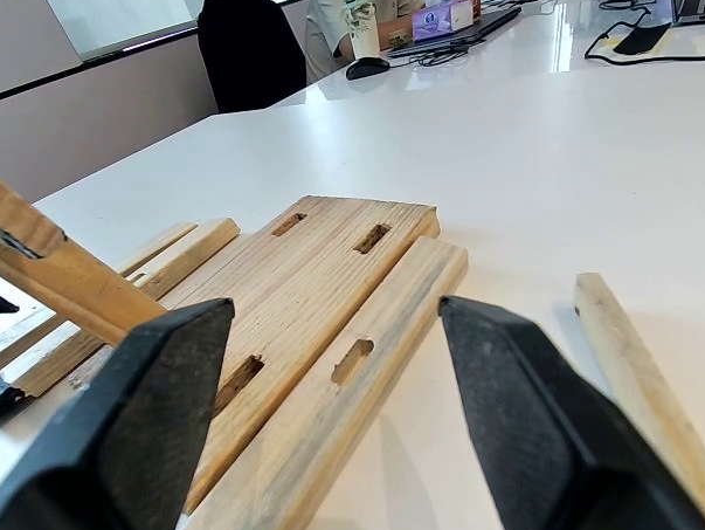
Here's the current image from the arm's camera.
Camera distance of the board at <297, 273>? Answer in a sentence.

In camera coordinates, the board at <297, 273> has a depth of 237 mm.

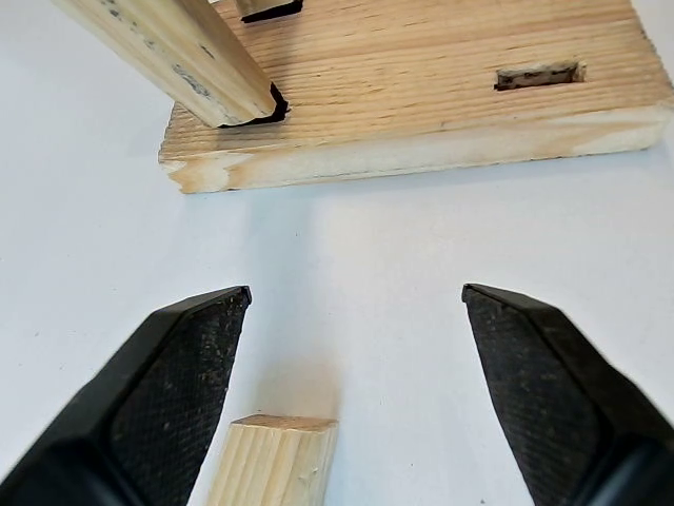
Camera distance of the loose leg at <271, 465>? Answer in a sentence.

In camera coordinates, the loose leg at <271, 465> has a depth of 108 mm.

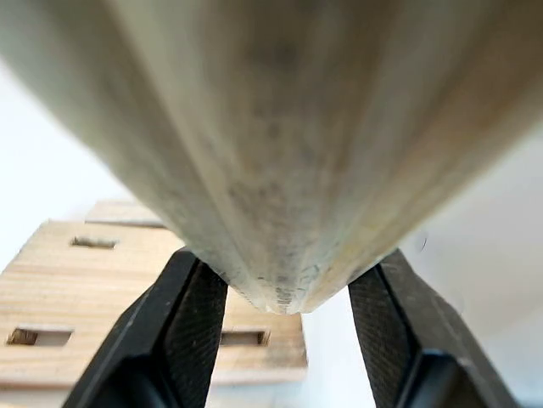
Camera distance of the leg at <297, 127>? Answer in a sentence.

In camera coordinates, the leg at <297, 127> has a depth of 40 mm.

